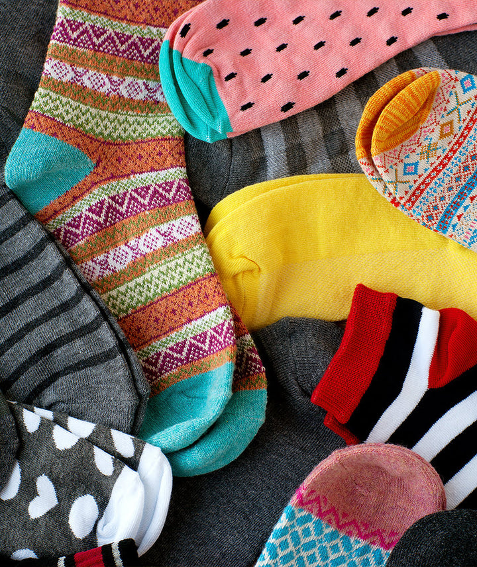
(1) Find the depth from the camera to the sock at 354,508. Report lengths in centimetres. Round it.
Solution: 44 centimetres.
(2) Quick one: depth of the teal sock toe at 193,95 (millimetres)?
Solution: 465 millimetres.
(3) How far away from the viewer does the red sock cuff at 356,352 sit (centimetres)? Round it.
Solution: 45 centimetres.
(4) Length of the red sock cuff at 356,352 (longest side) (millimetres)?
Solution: 84 millimetres.
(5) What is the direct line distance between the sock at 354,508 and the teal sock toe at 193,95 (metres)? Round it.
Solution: 0.26 metres.
